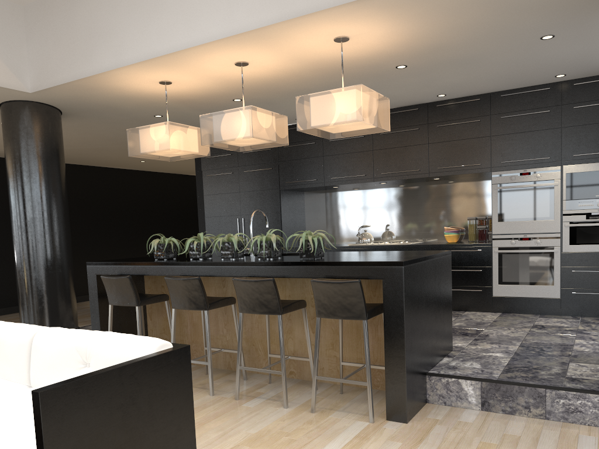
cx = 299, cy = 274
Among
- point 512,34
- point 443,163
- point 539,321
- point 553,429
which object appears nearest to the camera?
point 553,429

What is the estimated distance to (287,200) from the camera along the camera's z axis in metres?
7.53

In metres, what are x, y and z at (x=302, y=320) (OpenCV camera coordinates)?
(0.03, 0.39, 4.40)

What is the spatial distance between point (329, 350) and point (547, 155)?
11.0 feet

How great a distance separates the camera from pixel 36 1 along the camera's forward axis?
16.0 ft

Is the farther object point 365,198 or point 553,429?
point 365,198

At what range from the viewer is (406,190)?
7121 millimetres

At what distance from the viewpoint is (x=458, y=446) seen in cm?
301

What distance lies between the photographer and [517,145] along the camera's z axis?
5.72 m

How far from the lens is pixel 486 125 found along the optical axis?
5.86m

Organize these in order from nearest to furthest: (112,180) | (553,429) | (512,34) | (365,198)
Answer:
(553,429) → (512,34) → (365,198) → (112,180)

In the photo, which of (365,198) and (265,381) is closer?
(265,381)

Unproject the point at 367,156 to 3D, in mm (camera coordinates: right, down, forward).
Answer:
(874, -1509, 6626)

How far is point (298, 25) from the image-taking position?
3.66 meters

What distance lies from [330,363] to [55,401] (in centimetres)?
263

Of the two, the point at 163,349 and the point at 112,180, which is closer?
the point at 163,349

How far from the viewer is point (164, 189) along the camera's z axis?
1226 centimetres

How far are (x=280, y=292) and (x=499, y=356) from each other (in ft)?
6.10

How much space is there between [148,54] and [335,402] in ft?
10.4

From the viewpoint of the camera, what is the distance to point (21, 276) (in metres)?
5.53

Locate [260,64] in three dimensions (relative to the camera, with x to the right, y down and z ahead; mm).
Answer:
(-339, -1824, 4495)

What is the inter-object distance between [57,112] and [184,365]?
4429mm

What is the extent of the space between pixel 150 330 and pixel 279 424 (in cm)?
239
